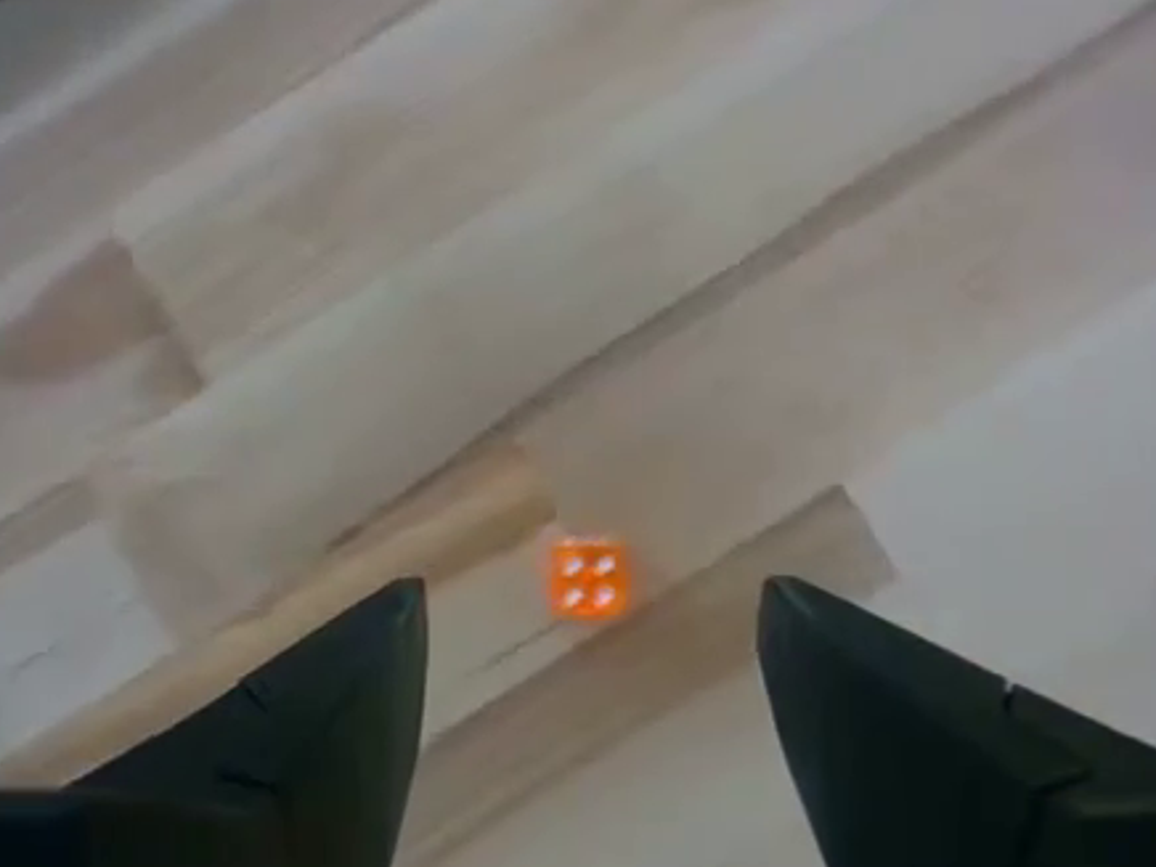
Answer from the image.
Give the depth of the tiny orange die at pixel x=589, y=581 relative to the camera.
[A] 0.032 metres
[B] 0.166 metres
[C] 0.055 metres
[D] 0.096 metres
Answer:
B
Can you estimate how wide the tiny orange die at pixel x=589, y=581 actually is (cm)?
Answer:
1.6 centimetres
